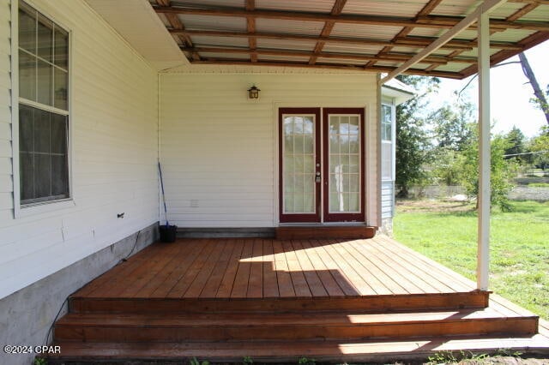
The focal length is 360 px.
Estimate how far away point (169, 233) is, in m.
5.41
